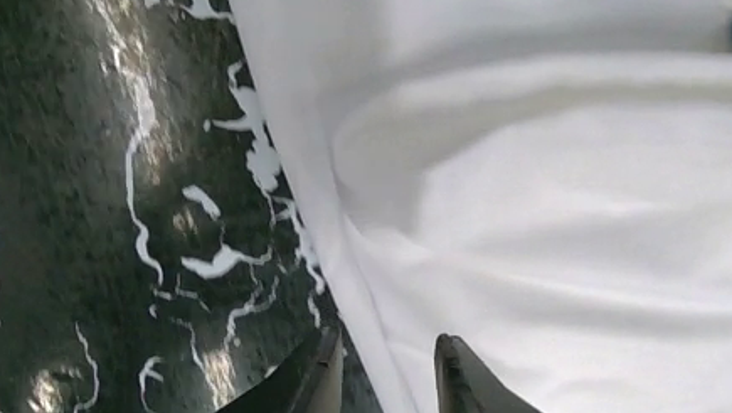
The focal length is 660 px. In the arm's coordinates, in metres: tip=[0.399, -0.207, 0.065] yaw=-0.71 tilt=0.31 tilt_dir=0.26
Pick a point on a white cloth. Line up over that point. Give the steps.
White cloth: at (670, 230)
Where the gripper would land: (366, 251)
Gap right in the image ~ 0.087 m
Gap up in the image ~ 0.002 m
Image right, in the arm's axes = (cos(yaw), sin(yaw)) = (cos(-0.71), sin(-0.71)) = (0.758, -0.652)
Image up, in the arm's axes = (-sin(yaw), cos(yaw)) = (0.652, 0.758)
Move = gap right * image right + gap up * image up = 0.087 * (0.758, -0.652) + 0.002 * (0.652, 0.758) = (0.067, -0.055) m
Target = tip + move = (0.399, -0.207) + (0.067, -0.055) = (0.466, -0.262) m
Length of the move = sqrt(0.067**2 + (-0.055)**2) = 0.087 m
Lined up to begin with (within 0.02 m)? 0.087 >= 0.02, so no
